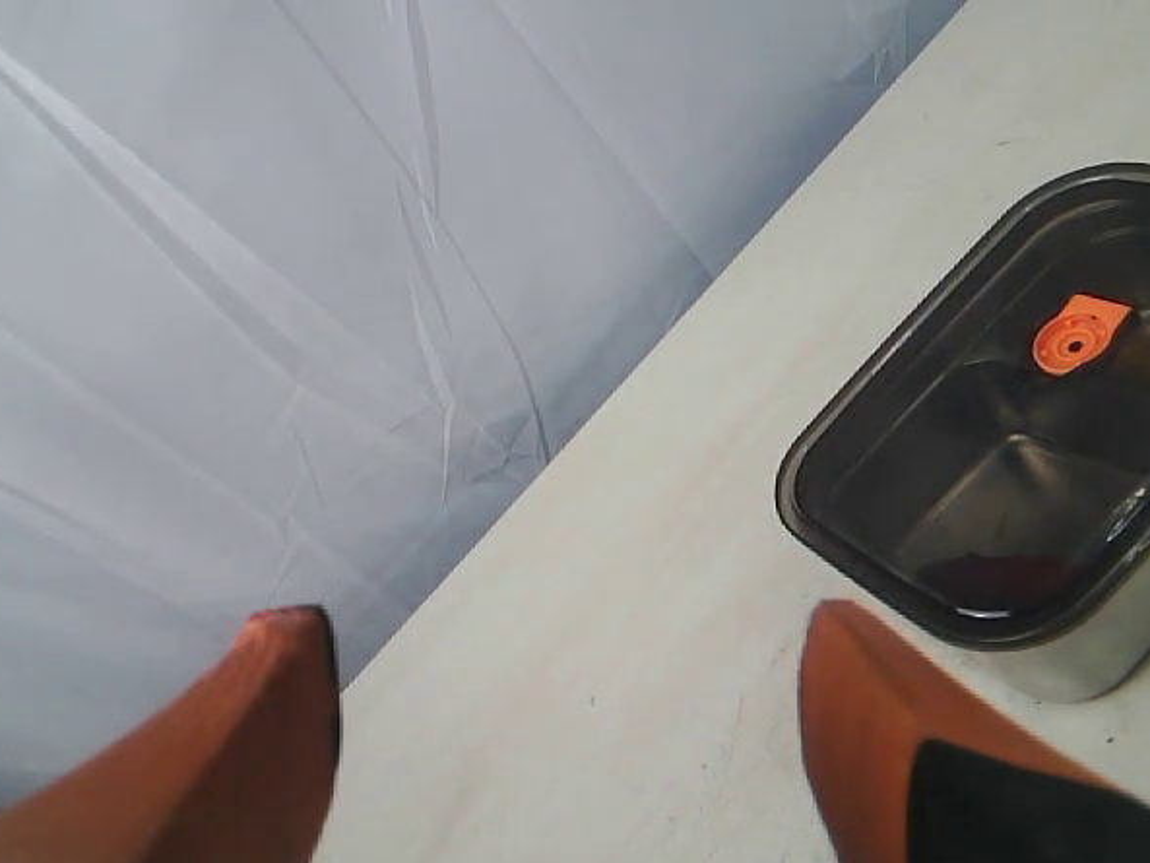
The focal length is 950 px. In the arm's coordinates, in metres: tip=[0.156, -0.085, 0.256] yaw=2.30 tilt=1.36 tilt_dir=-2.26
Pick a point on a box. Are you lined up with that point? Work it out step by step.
Box: at (1104, 662)
Where the gripper would land if lowered straight down: below the picture
Error right in the picture ≈ 0.055 m
Error up in the picture ≈ 0.141 m
Picture right, in the arm's axes = (cos(yaw), sin(yaw)) = (cos(2.30), sin(2.30)) = (-0.666, 0.746)
Picture up, in the arm's axes = (-sin(yaw), cos(yaw)) = (-0.746, -0.666)
Move = error right × picture right + error up × picture up = 0.055 × (-0.666, 0.746) + 0.141 × (-0.746, -0.666) = (-0.142, -0.053) m
Goal = tip + move = (0.156, -0.085) + (-0.142, -0.053) = (0.014, -0.138) m
Distance to move = √((-0.142)² + (-0.053)²) = 0.152 m
Lined up (within 0.02 m)? 0.152 ≥ 0.02, so no
